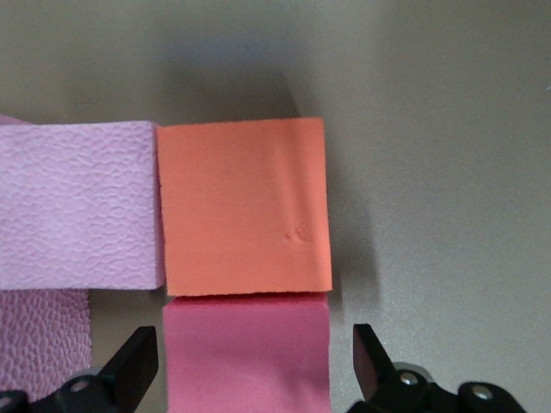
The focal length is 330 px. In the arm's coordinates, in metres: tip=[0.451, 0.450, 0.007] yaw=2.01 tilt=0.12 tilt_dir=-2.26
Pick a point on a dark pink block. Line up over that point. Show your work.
Dark pink block: pixel (245, 353)
Going straight down, the gripper lands at: (255, 329)
Error right in the image ~ 0.002 m
Error up in the image ~ 0.008 m, ignoring height (the point only appears below the landing spot because of the viewpoint)
Image right, in the arm's axes = (cos(yaw), sin(yaw)) = (cos(2.01), sin(2.01)) = (-0.425, 0.905)
Image up, in the arm's axes = (-sin(yaw), cos(yaw)) = (-0.905, -0.425)
Move = error right * image right + error up * image up = 0.002 * (-0.425, 0.905) + 0.008 * (-0.905, -0.425) = (-0.008, -0.002) m
Goal = tip + move = (0.451, 0.450) + (-0.008, -0.002) = (0.443, 0.448) m
Distance to move = sqrt((-0.008)**2 + (-0.002)**2) = 0.008 m
Lined up to begin with (within 0.02 m)? 0.008 < 0.02, so yes
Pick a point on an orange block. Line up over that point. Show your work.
Orange block: pixel (243, 207)
Going straight down, the gripper lands at: (255, 329)
Error right in the image ~ 0.002 m
Error up in the image ~ 0.060 m
Image right, in the arm's axes = (cos(yaw), sin(yaw)) = (cos(2.01), sin(2.01)) = (-0.425, 0.905)
Image up, in the arm's axes = (-sin(yaw), cos(yaw)) = (-0.905, -0.425)
Move = error right * image right + error up * image up = 0.002 * (-0.425, 0.905) + 0.060 * (-0.905, -0.425) = (-0.055, -0.024) m
Goal = tip + move = (0.451, 0.450) + (-0.055, -0.024) = (0.396, 0.426) m
Distance to move = sqrt((-0.055)**2 + (-0.024)**2) = 0.060 m
Lined up to begin with (within 0.02 m)? 0.060 >= 0.02, so no
